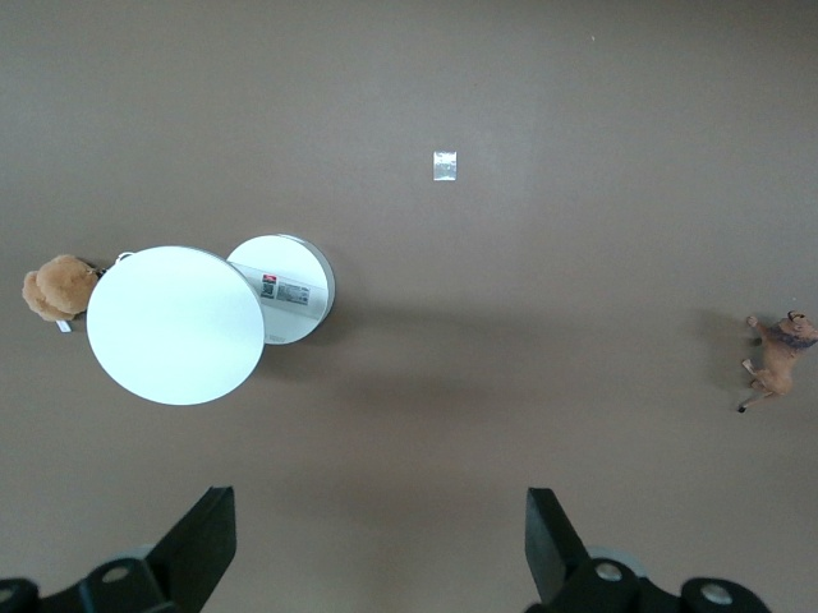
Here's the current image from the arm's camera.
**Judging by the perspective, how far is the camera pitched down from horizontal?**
79°

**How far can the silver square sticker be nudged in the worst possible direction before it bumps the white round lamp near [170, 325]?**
0.143 meters

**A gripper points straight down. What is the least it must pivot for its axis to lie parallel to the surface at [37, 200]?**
90°

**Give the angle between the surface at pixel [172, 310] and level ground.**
7°

